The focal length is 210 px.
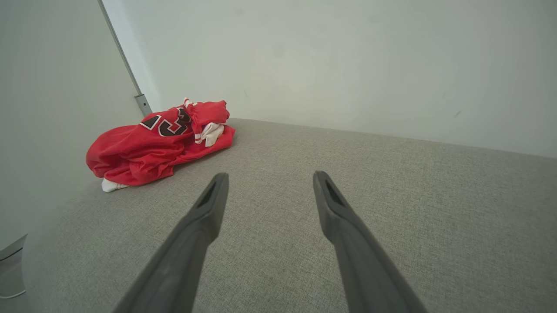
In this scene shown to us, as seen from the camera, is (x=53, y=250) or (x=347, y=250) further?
(x=53, y=250)

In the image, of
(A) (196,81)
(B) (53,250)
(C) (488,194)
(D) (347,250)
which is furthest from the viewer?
(A) (196,81)

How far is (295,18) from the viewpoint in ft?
1.657

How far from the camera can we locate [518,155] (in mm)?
254

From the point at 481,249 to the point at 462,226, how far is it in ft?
0.077

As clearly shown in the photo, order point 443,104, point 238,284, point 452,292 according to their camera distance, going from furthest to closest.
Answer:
point 443,104 → point 238,284 → point 452,292

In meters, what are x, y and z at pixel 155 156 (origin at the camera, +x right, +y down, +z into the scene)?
(-0.192, -0.026, 0.327)

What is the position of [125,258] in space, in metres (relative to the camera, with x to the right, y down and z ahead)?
(-0.170, 0.093, 0.229)

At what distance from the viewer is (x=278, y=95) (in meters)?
0.637

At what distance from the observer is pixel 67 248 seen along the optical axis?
26.3 cm

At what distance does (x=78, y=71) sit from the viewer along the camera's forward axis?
2.506 ft

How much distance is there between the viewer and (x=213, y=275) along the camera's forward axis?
189mm

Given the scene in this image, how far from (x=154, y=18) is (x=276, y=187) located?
35.89 inches

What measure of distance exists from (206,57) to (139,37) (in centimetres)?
42.3

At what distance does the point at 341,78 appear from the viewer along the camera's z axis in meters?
0.511

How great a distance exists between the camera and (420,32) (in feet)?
1.279

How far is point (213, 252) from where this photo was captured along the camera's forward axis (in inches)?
8.20

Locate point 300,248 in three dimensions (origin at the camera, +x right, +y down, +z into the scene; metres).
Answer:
(0.018, 0.068, 0.192)

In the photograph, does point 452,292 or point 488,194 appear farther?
point 488,194

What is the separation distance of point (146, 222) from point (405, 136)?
52.8 centimetres

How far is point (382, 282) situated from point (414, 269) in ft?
0.424

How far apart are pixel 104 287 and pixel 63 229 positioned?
17.7cm

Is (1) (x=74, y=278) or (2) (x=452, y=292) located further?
(1) (x=74, y=278)
